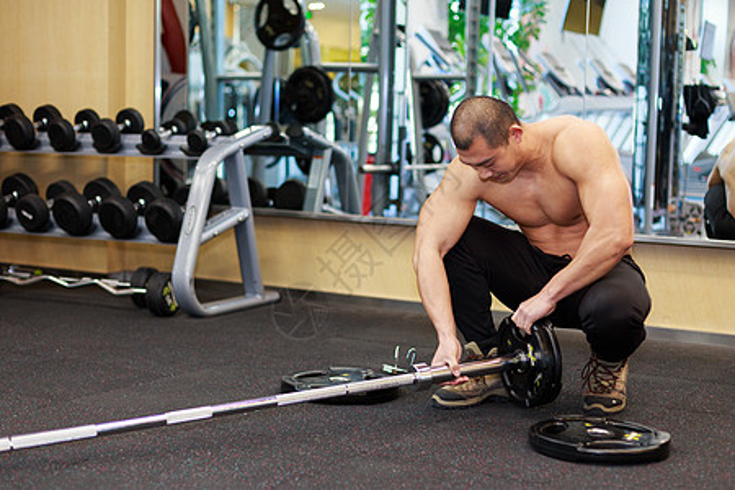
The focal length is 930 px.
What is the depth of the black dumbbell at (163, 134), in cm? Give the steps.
Opposite edges: (138, 150), (195, 118)
True span ≈ 27.7 cm
Span in pixels = √((195 − 138)² + (150 − 118)²) = 65 px
Depth = focal length × true span ÷ span in pixels = 930 × 27.7 ÷ 65 = 396.3 cm
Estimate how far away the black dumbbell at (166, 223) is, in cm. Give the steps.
Opposite edges: (163, 197), (163, 243)
True span ≈ 18.8 cm
Span in pixels = 243 − 197 = 46 px
Depth = focal length × true span ÷ span in pixels = 930 × 18.8 ÷ 46 = 380.1 cm
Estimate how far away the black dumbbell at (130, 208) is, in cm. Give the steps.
Opposite edges: (147, 181), (114, 237)
True span ≈ 27.4 cm
Span in pixels = √((147 − 114)² + (237 − 181)²) = 65 px
Depth = focal length × true span ÷ span in pixels = 930 × 27.4 ÷ 65 = 392.0 cm
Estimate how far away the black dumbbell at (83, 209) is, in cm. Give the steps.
Opposite edges: (54, 220), (120, 194)
True span ≈ 29.7 cm
Span in pixels = √((120 − 54)² + (220 − 194)²) = 71 px
Depth = focal length × true span ÷ span in pixels = 930 × 29.7 ÷ 71 = 389.0 cm
